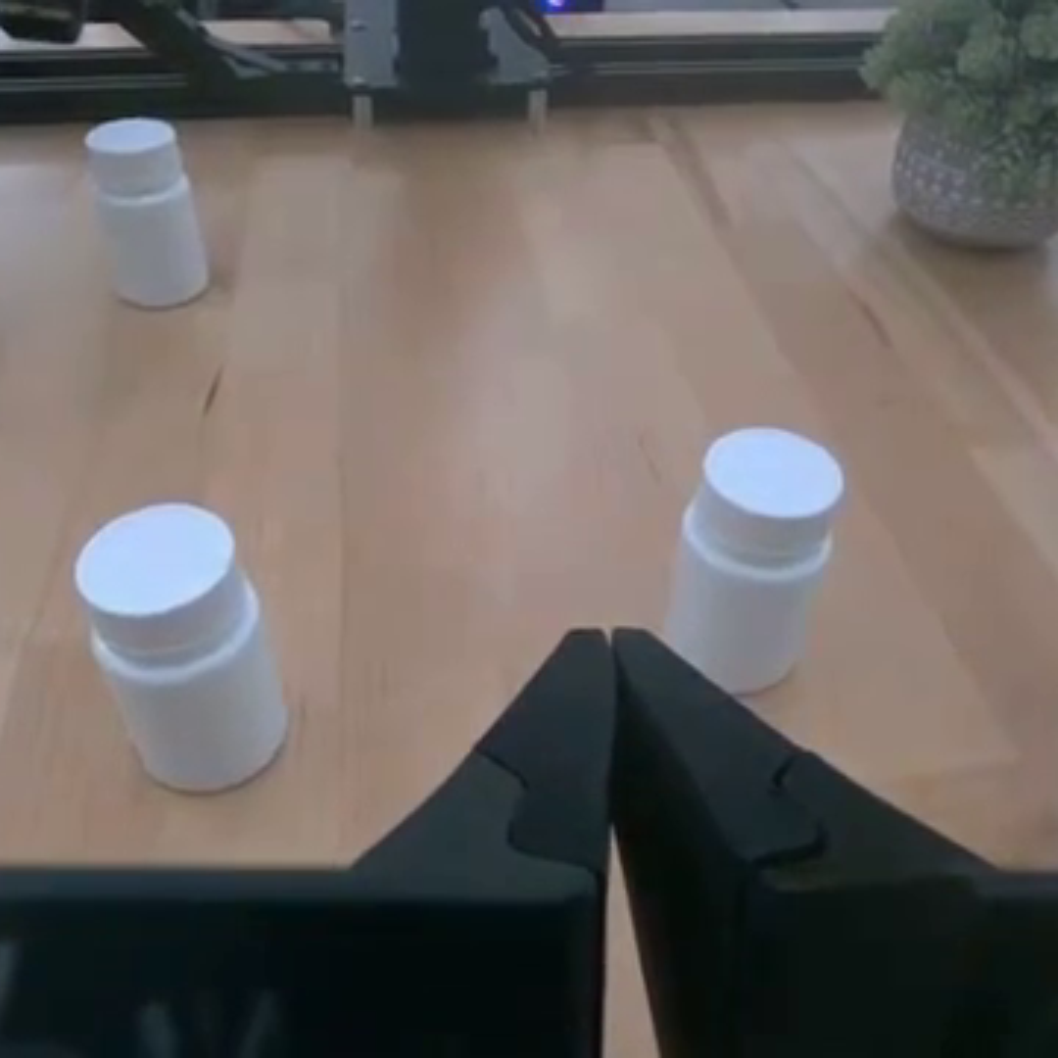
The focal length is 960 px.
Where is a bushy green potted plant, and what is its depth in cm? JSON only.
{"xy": [1041, 89], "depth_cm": 39.6}
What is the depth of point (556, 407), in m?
0.376
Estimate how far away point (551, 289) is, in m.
0.443
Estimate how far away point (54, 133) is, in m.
0.566
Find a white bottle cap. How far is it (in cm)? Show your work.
Position in the image: (768, 495)
Opposite edges: (703, 473), (831, 516)
Size in pixels = sqrt((831 - 703)^2 + (516 - 473)^2) = 135 px
Real size: about 3.3 cm
Depth = focal length * real size / size in pixels = 960 * 3.3 / 135 = 23.5 cm
